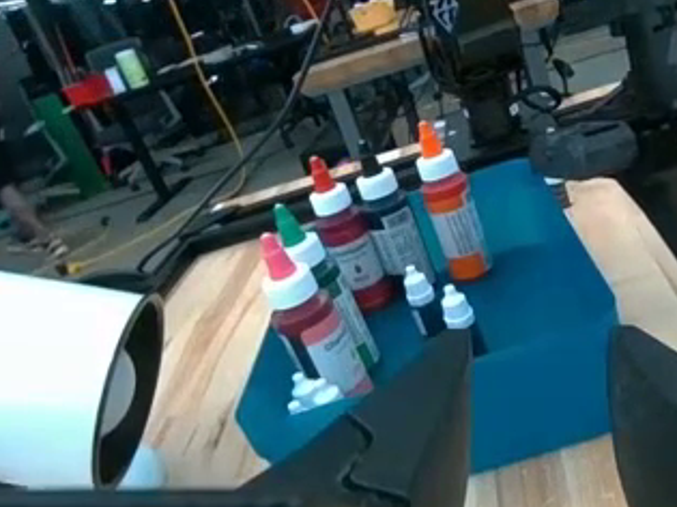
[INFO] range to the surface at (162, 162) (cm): 407
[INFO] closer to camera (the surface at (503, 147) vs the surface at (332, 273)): surface at (332, 273)
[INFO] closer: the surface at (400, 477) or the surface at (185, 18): surface at (400, 477)
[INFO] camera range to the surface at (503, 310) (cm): 47
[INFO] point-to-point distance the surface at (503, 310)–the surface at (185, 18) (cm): 379
